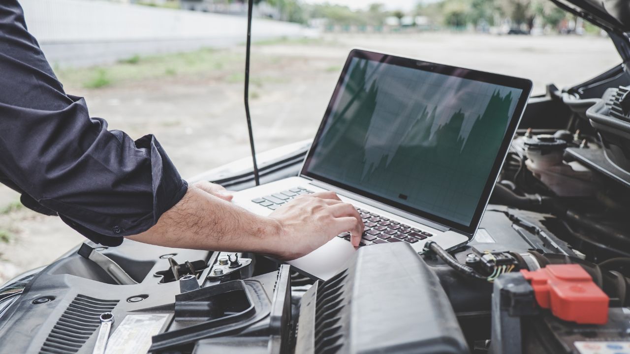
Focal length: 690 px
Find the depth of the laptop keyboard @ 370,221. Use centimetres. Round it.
about 113 centimetres
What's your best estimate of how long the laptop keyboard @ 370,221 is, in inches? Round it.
about 12 inches
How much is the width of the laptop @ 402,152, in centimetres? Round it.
about 37 centimetres
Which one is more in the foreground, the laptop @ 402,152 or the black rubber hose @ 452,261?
the black rubber hose
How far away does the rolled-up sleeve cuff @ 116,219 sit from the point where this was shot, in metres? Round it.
about 0.84 metres
